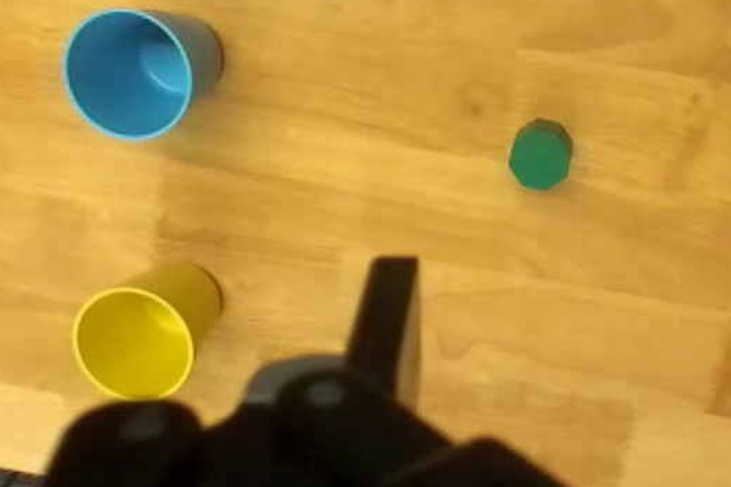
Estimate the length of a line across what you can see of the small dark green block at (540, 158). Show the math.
Real span ≈ 4.5 cm
Endpoints: (534, 190), (548, 120)
Apparent span = sqrt((548 - 534)^2 + (190 - 120)^2) = 71 px
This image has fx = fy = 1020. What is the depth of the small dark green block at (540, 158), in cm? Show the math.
Distance from the camera = focal length * real span / apparent span = 1020 * 4.5 / 71 = 64.6 cm
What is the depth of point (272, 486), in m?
0.112
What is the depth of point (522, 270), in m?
0.697
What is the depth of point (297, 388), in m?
0.115
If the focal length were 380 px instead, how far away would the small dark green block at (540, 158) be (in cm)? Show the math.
Distance from the camera = focal length * real span / apparent span = 380 * 4.5 / 71 = 24.1 cm
